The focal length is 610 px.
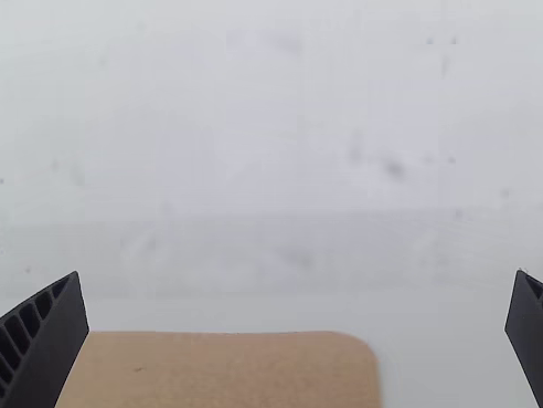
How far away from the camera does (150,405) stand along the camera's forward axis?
0.402m

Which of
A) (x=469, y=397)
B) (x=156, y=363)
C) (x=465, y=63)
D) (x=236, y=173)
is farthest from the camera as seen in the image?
(x=236, y=173)

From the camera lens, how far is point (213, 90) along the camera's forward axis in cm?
74.3

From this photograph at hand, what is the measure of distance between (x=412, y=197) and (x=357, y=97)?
0.515ft

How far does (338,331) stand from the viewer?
46.5cm

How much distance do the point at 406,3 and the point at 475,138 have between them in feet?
0.651

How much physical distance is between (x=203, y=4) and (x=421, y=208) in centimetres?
38.8

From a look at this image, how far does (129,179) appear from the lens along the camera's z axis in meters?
0.806

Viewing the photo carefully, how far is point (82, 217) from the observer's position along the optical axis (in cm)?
84.0

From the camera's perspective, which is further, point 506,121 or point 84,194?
point 84,194

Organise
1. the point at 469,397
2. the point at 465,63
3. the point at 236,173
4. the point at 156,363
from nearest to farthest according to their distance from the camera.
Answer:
1. the point at 469,397
2. the point at 156,363
3. the point at 465,63
4. the point at 236,173

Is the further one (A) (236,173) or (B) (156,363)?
(A) (236,173)

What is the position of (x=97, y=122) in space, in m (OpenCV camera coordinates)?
(-0.231, -0.109, 0.770)

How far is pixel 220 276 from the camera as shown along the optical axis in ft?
2.851

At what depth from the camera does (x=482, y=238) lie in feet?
2.667

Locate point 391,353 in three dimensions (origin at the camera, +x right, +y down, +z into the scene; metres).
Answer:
(0.088, 0.111, 0.436)

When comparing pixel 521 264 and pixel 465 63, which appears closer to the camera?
pixel 465 63

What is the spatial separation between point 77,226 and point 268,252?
282mm

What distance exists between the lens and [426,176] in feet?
2.545

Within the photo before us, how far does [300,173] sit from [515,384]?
1.479 ft

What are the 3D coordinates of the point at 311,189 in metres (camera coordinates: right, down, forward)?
(0.052, -0.019, 0.796)

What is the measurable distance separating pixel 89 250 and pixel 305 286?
1.057 feet

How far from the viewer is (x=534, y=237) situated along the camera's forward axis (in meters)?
0.806
